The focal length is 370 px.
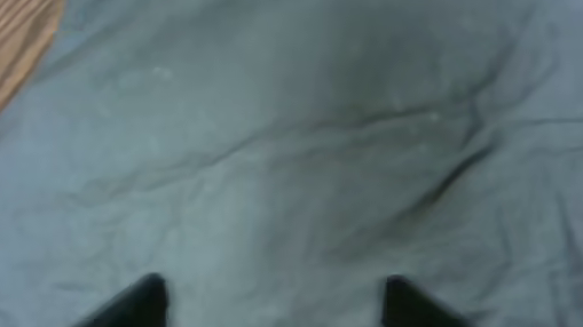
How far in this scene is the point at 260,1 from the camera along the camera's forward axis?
6.63 inches

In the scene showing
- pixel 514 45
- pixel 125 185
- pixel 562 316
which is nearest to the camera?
pixel 514 45

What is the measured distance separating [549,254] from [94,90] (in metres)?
0.238

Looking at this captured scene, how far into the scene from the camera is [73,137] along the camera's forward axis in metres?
0.206

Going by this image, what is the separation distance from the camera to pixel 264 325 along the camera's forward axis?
0.693ft

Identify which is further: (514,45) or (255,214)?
(255,214)

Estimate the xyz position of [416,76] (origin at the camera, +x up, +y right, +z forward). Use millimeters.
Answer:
(38, 54, 163)

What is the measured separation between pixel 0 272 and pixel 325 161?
0.777ft

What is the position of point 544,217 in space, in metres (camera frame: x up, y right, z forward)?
(-0.024, 0.111, 0.168)

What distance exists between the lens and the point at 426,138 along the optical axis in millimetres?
169

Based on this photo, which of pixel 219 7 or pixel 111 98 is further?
pixel 111 98

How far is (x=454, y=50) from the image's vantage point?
158mm

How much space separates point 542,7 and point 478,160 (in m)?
0.065

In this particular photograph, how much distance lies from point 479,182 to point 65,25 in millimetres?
221

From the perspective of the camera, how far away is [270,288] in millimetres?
204

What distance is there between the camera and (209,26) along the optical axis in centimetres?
17.6

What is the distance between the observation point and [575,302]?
17.4 centimetres

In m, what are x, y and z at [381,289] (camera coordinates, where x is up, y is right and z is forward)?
(-0.064, 0.046, 0.191)

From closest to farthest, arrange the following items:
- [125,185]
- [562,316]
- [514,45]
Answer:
[514,45] < [562,316] < [125,185]

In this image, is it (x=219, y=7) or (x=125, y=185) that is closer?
(x=219, y=7)

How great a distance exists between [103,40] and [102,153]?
62mm

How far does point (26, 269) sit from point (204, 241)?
134 millimetres

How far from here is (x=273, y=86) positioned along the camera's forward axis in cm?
17.7
